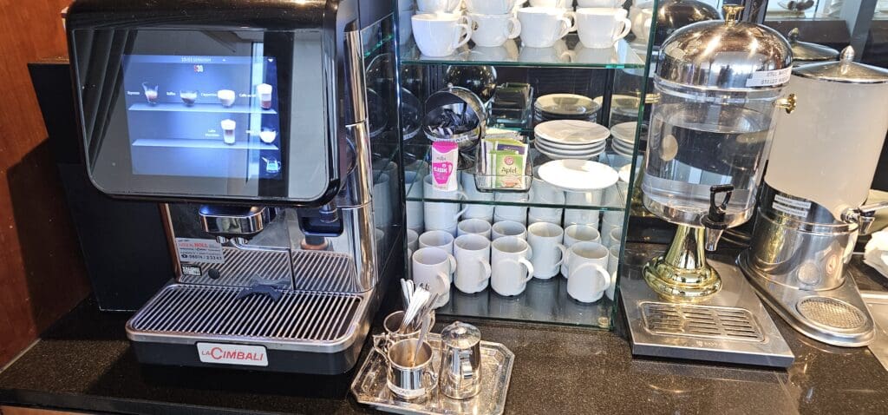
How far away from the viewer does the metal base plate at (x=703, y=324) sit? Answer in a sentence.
The metal base plate at (x=703, y=324) sits about 1.37 m away.
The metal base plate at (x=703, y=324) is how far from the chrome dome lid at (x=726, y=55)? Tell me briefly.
Approximately 0.45 m.
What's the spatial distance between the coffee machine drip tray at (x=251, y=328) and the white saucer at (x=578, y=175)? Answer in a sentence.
I'd say 0.61 m.
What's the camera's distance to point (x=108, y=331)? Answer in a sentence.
The camera is 1.39 m from point (x=108, y=331).
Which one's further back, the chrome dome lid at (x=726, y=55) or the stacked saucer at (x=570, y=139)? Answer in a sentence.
The stacked saucer sits farther back.
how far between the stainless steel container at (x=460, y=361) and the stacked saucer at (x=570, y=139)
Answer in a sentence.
The distance is about 0.48 m.
